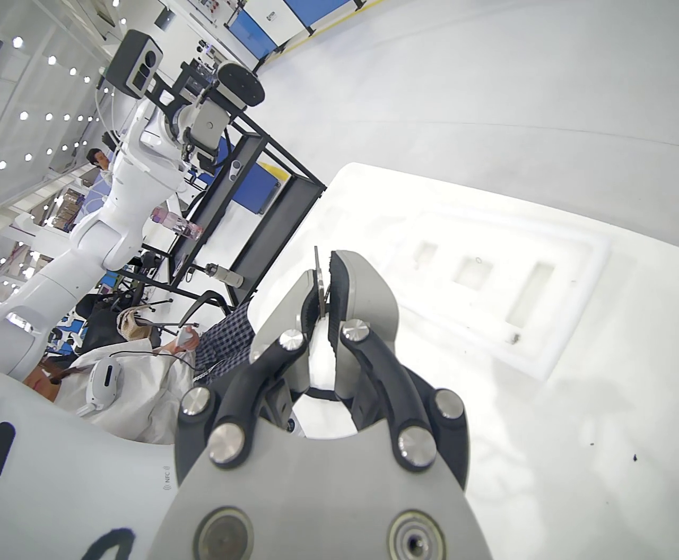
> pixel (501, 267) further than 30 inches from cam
No.
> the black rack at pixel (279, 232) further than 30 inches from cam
Yes.
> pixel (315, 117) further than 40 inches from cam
Yes.
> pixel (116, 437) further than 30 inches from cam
No.
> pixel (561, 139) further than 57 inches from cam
No.
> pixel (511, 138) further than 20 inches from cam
Yes.
